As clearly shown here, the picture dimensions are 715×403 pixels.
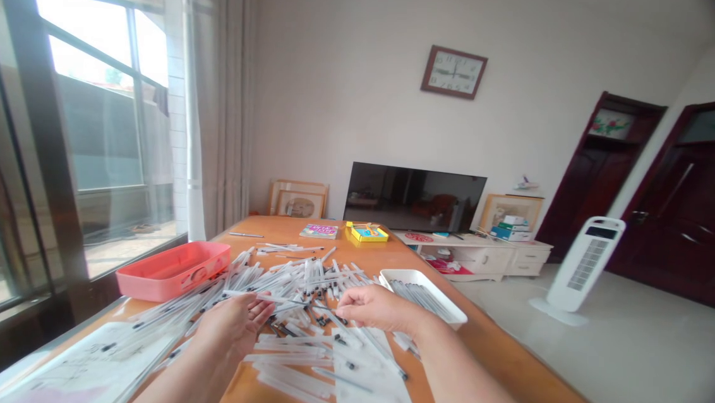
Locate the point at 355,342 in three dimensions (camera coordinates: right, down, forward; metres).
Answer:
(-0.005, 0.338, 0.357)

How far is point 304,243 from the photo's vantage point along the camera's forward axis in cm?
82.8

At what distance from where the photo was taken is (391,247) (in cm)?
88.6

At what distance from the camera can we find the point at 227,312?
26.4 centimetres

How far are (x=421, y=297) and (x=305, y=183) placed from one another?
1559 mm

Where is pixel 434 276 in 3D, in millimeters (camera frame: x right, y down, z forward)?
(244, 318, 648)

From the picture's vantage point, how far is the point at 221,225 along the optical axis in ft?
3.85

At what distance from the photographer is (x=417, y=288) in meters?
0.51

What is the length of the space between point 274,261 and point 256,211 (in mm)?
1337

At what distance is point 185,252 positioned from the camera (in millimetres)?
564

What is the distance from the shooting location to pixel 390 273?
1.845 feet

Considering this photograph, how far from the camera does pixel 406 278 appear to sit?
1.811ft

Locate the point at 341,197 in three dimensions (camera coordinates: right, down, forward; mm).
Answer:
(-151, -45, 1758)

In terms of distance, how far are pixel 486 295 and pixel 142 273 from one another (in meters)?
2.45

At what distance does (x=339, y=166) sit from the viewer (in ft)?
5.44

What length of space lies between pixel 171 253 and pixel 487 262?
247.0 cm

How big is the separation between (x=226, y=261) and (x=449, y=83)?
231.6 centimetres
